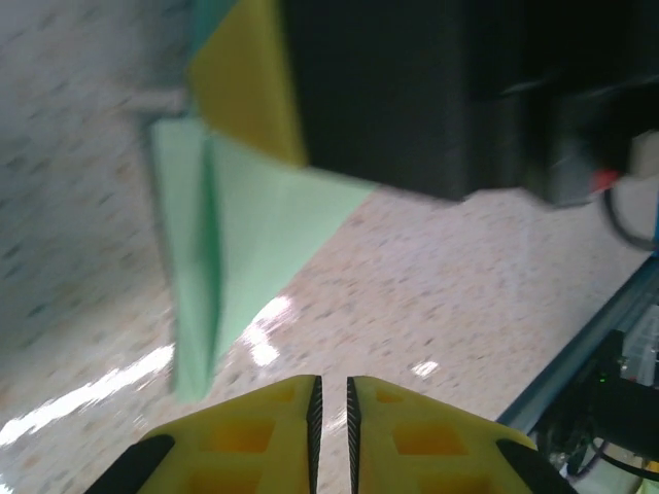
sensor-to-spot at (404, 107) distance (metres) = 0.073
d(the spot at (316, 57), the spot at (270, 59)) (metres) = 0.009
camera depth of the spot at (128, 30) (metres) = 0.105
the spot at (419, 431) camera depth (metres) = 0.070
the spot at (500, 97) to the spot at (404, 107) straight line (metres) = 0.021
the spot at (419, 431) → the spot at (83, 146) length (metres) = 0.103
